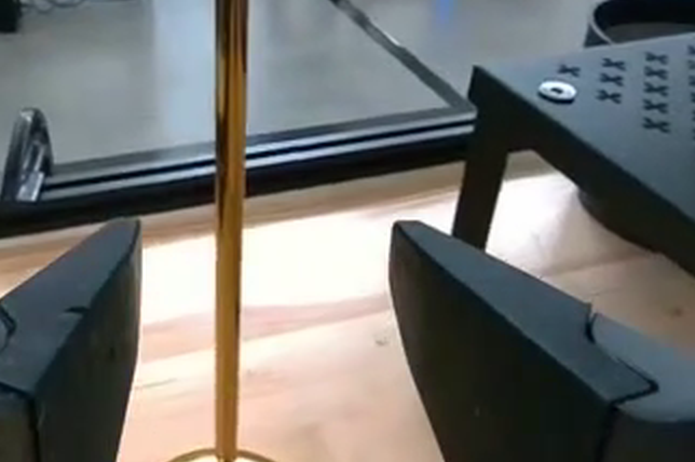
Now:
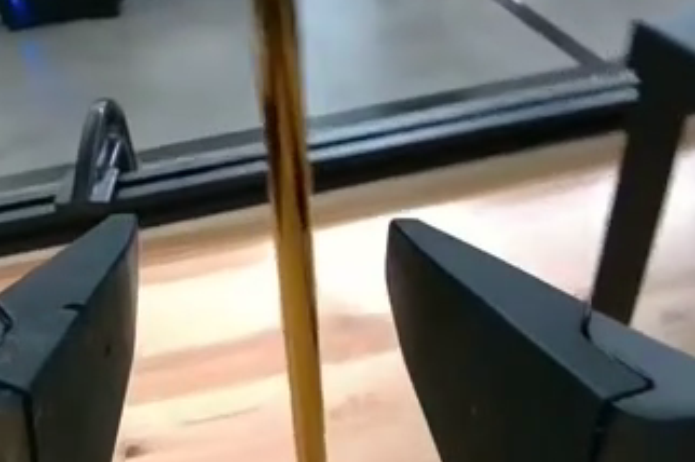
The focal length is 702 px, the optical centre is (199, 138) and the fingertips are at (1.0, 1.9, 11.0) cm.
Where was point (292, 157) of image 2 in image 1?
[234, 164]
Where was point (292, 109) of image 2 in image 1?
[238, 124]
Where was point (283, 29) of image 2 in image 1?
[236, 57]
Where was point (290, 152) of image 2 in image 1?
[234, 159]
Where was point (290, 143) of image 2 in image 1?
[234, 152]
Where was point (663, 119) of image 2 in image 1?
[492, 145]
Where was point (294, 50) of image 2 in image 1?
[245, 74]
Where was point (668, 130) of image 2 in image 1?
[495, 153]
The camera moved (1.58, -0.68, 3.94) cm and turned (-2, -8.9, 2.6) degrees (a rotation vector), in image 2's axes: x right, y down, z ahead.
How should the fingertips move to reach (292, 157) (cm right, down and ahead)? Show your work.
Match in image 1: (234, 164)
Lens distortion: small
Corrected for the turn = (234, 164) rotated by (2, 8.9, -2.6) degrees = (346, 136)
Shift in x = 346 - 292 = 54 px
Pixels from centre = 346 - 199 = 147 px
Depth = (focal length * move right - pixels from centre * move ahead) / shift = (702 * 1.58 - 147 * 3.94) / 54 = (1109.16 - 579.18) / 54 = 529.98 / 54 = 9.8 cm
Right of the camera = (x - centre x) * depth / focal length = (292 - 199) * 9.8 / 702 = 1.3 cm
Down from the camera = (y - centre y) * depth / focal length = (157 - 138) * 9.8 / 702 = 0.3 cm
From the fingertips = (right, down, depth) - fingertips = (1.3, 0.3, 9.8) - (1.0, 1.9, 11.0) = (0.3, -1.6, -1.2) cm
Between the fingers? no
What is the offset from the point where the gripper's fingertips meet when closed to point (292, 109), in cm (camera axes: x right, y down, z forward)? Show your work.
Match in image 1: (238, 124)
Lens distortion: small
Corrected for the turn = (238, 124) rotated by (2, 8.9, -2.6) degrees = (348, 95)
Shift in x = 348 - 292 = 56 px
Pixels from centre = 348 - 199 = 149 px
Depth = (focal length * move right - pixels from centre * move ahead) / shift = (702 * 1.58 - 149 * 3.94) / 56 = (1109.16 - 587.06) / 56 = 522.1 / 56 = 9.3 cm
Right of the camera = (x - centre x) * depth / focal length = (292 - 199) * 9.3 / 702 = 1.2 cm
Down from the camera = (y - centre y) * depth / focal length = (109 - 138) * 9.3 / 702 = -0.4 cm
From the fingertips = (right, down, depth) - fingertips = (1.2, -0.4, 9.3) - (1.0, 1.9, 11.0) = (0.2, -2.3, -1.7) cm
Between the fingers? no
